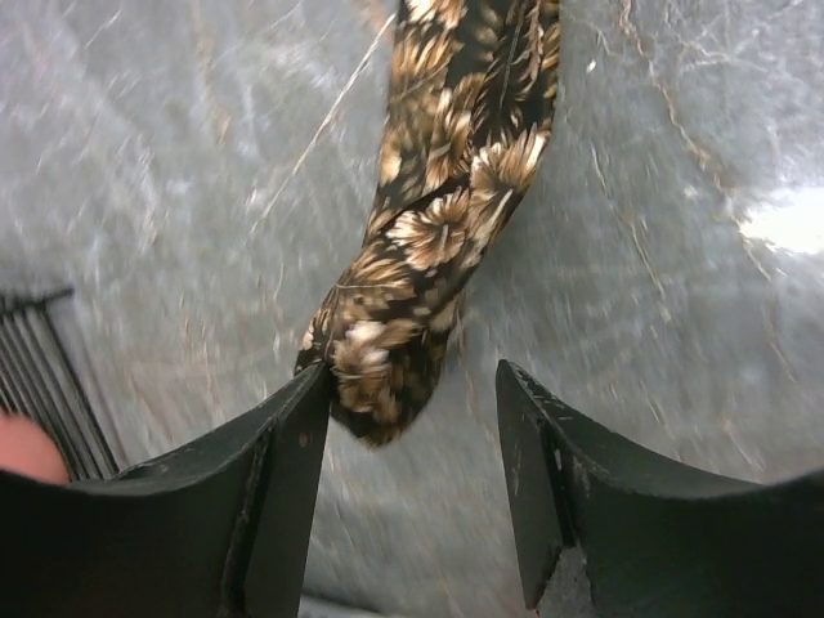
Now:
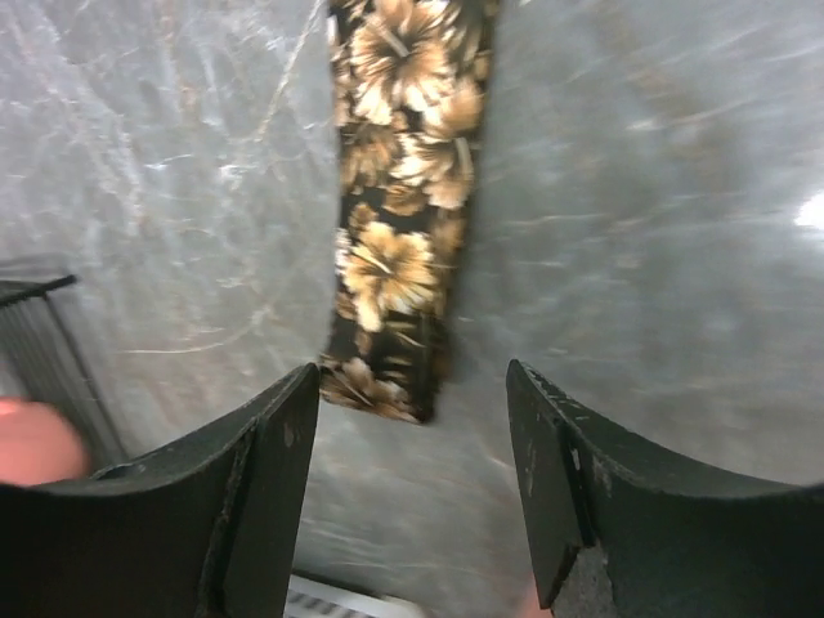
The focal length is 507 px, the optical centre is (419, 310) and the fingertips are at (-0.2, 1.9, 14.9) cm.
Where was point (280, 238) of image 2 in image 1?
[310, 267]
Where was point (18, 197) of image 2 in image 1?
[12, 204]
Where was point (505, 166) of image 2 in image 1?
[553, 217]
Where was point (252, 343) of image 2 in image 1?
[268, 365]
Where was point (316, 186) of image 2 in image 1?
[354, 220]
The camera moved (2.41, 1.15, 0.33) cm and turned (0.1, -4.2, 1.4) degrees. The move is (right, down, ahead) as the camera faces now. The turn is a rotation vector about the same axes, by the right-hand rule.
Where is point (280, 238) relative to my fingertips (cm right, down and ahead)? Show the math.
In image 1: (310, 267)
Lens distortion: small
With the camera's turn undone = (310, 267) rotated by (-0.1, 4.2, -1.4) degrees = (347, 271)
Disparity in x = 347 - 280 = 67 px
Pixels from centre = 347 - 419 = -72 px
Depth = (focal length * move right - pixels from centre * move ahead) / disparity = (507 * 2.41 - (-72) * 0.33) / 67 = (1221.87 - (-23.76)) / 67 = 1245.63 / 67 = 18.6 cm
Right of the camera = (x - centre x) * depth / focal length = (280 - 419) * 18.6 / 507 = -5.1 cm
Down from the camera = (y - centre y) * depth / focal length = (238 - 310) * 18.6 / 507 = -2.6 cm
From the fingertips = (right, down, depth) - fingertips = (-5.1, -2.6, 18.6) - (-0.2, 1.9, 14.9) = (-4.9, -4.5, 3.7) cm
Between the fingers? no
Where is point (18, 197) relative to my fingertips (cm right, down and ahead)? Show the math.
In image 1: (12, 204)
Lens distortion: small
With the camera's turn undone = (12, 204) rotated by (-0.1, 4.2, -1.4) degrees = (68, 220)
Disparity in x = 68 - 18 = 50 px
Pixels from centre = 68 - 419 = -351 px
Depth = (focal length * move right - pixels from centre * move ahead) / disparity = (507 * 2.41 - (-351) * 0.33) / 50 = (1221.87 - (-115.83)) / 50 = 1337.7 / 50 = 26.8 cm
Right of the camera: about -21.5 cm
Down from the camera: about -6.1 cm
From the fingertips = (right, down, depth) - fingertips = (-21.5, -6.1, 26.8) - (-0.2, 1.9, 14.9) = (-21.3, -8.0, 11.9) cm
Between the fingers? no
